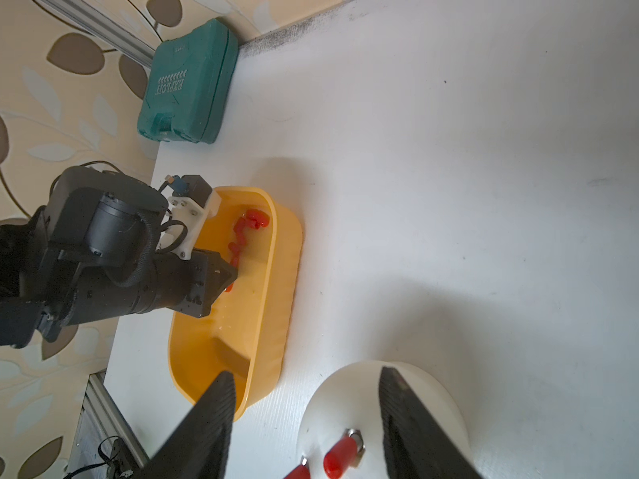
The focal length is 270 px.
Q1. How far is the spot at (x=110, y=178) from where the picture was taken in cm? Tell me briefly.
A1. Close to 21 cm.

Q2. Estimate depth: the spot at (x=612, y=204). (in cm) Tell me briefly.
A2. About 20 cm from the camera.

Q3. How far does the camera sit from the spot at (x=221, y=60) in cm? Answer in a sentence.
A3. I'd say 45 cm.

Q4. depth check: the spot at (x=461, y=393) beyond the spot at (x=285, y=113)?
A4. no

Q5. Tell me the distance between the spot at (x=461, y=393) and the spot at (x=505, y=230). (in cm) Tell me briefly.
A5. Straight line: 13 cm.

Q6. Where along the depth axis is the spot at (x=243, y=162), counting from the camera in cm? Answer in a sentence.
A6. The spot at (x=243, y=162) sits about 43 cm away.

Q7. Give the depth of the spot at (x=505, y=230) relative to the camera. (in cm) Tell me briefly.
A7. 23 cm.

